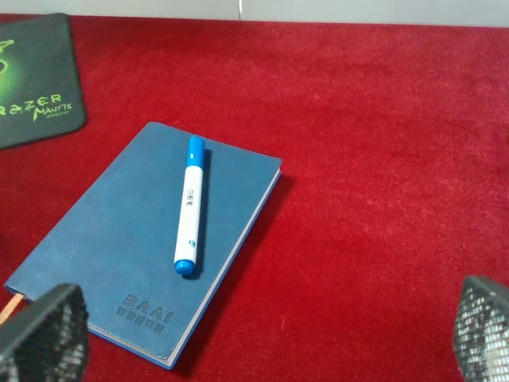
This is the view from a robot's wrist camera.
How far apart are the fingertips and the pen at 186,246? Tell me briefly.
Estimated at 268 mm.
